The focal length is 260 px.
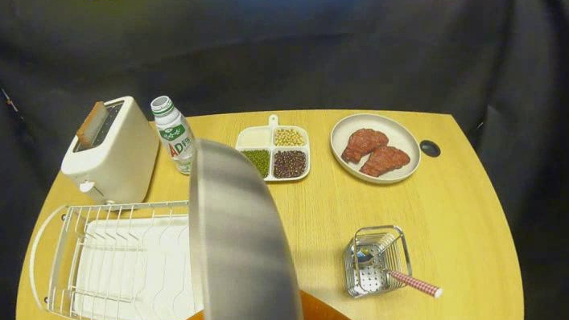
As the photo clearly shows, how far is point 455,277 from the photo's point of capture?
35.5 cm

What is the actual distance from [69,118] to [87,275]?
59.5 cm

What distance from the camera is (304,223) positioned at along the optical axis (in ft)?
1.487

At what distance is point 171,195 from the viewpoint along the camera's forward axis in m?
0.495

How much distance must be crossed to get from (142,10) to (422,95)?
865mm

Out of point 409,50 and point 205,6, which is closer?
point 205,6

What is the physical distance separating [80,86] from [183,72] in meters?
0.323

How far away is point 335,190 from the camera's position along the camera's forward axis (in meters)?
0.498

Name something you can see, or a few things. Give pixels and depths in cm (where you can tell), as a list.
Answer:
- bench (473, 245): 39.4 cm
- plate (244, 285)
- basket (377, 261): 37.6 cm
- dish rack (115, 265): 37.5 cm
- spoon (413, 283)

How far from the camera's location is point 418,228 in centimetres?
43.1

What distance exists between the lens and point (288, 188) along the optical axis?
506mm

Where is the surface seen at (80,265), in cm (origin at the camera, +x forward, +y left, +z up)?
(36.5, 40.5, -22.6)

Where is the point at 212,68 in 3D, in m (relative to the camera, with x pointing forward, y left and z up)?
(0.641, 0.183, 0.281)

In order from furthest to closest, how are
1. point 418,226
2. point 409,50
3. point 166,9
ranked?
point 409,50 → point 166,9 → point 418,226

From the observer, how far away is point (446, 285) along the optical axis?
13.74 inches

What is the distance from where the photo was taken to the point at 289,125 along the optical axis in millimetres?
632

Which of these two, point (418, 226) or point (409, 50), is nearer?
point (418, 226)

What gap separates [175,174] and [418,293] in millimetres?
545
